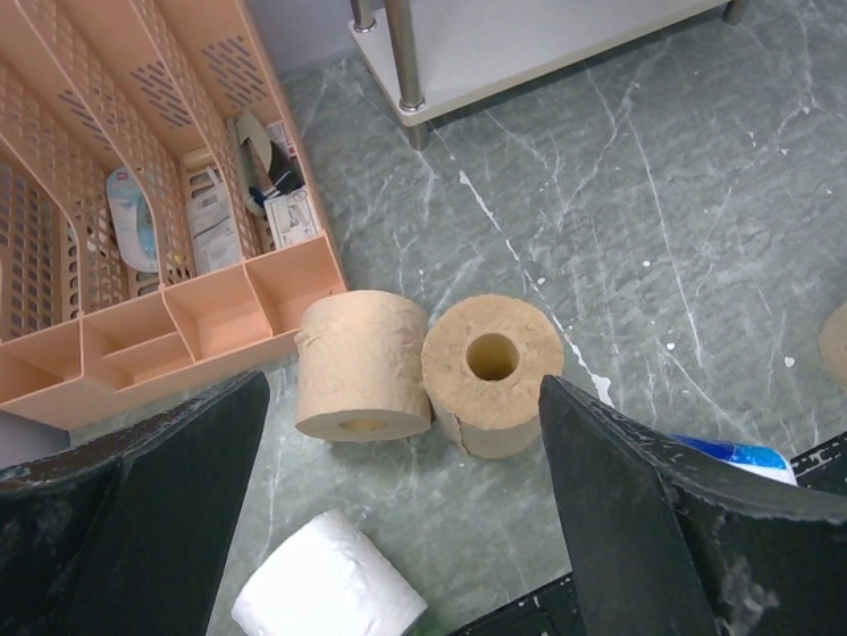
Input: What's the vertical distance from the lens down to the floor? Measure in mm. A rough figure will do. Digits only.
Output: 487
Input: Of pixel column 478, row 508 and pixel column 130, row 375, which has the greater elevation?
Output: pixel column 130, row 375
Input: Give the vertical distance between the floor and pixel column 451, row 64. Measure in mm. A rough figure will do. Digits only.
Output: 65
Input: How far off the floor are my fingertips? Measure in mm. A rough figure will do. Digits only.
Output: 345
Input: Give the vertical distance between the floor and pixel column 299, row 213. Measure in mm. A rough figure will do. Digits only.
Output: 40
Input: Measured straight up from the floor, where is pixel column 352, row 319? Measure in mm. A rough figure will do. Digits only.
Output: 105
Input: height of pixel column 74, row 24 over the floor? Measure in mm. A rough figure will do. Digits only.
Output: 199
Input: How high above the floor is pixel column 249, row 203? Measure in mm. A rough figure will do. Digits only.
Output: 44
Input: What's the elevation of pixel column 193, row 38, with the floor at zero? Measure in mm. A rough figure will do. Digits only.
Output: 153
